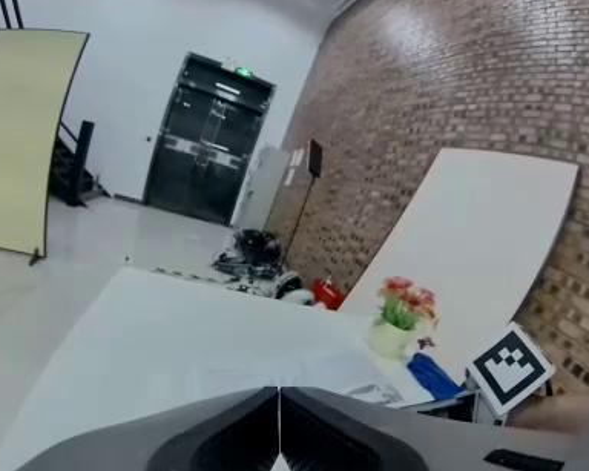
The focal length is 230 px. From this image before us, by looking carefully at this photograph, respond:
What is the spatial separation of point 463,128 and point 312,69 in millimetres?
4469

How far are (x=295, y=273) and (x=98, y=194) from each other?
13.710 ft

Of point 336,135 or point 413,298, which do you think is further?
point 336,135

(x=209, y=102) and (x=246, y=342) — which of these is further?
(x=209, y=102)

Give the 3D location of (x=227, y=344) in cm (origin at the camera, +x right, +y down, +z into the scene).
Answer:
(-11.1, 18.1, 34.9)

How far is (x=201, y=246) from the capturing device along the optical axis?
321.5 centimetres

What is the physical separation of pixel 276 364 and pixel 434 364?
41.0cm

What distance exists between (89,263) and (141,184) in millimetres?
3090

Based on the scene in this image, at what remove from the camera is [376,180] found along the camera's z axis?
6.907ft

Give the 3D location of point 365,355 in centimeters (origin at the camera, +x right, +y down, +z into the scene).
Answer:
(17.1, 27.4, 48.5)

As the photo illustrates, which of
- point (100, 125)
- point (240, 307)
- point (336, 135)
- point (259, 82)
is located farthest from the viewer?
point (259, 82)

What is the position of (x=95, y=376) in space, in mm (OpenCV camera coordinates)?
(-233, 158, 183)

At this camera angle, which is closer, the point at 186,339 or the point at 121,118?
the point at 186,339

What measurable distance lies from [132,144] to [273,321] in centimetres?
503.3

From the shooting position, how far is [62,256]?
1.520 m

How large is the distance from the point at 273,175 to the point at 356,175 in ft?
7.316

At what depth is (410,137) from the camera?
6.089 ft

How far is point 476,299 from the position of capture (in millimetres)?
890

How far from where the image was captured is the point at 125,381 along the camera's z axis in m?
0.199

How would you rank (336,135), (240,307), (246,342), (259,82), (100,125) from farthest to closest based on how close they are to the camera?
(259,82)
(100,125)
(336,135)
(240,307)
(246,342)

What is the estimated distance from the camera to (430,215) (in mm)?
1333

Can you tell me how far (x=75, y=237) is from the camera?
6.401ft

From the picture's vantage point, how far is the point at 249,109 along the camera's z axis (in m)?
4.713
